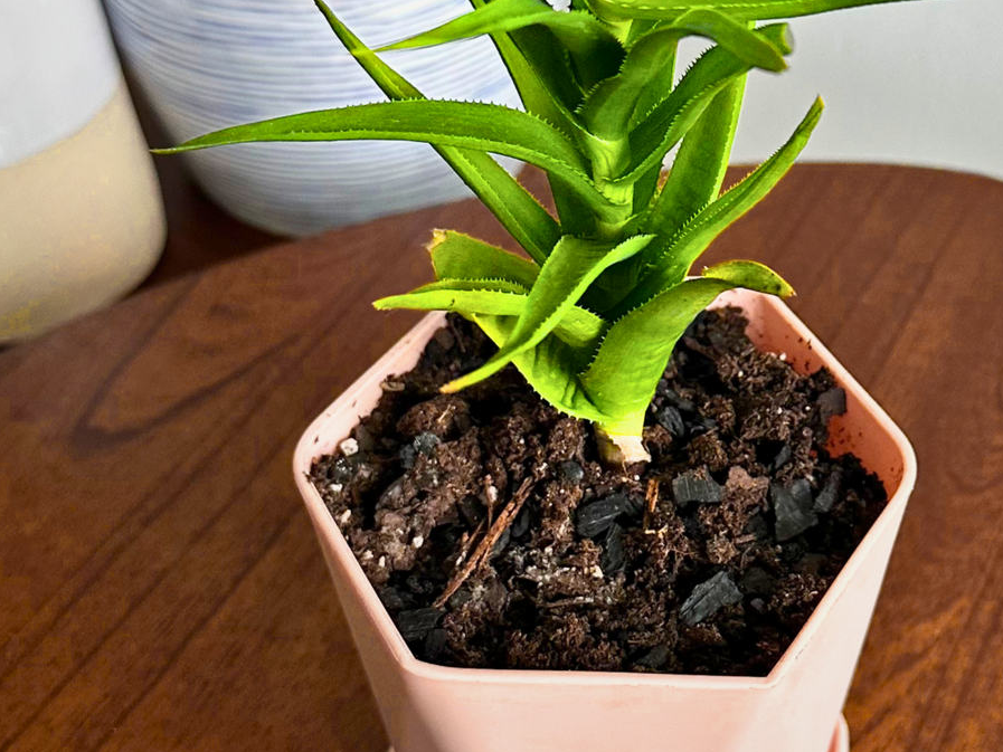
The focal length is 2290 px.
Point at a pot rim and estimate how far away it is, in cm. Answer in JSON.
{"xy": [606, 675], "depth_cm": 44.0}
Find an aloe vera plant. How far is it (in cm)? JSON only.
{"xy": [608, 40], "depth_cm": 42.5}
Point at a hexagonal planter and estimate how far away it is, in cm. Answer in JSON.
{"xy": [620, 743], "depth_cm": 45.6}
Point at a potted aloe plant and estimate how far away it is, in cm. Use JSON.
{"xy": [608, 359], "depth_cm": 46.4}
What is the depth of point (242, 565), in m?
0.60
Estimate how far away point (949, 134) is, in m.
0.84
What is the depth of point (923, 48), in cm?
81.7
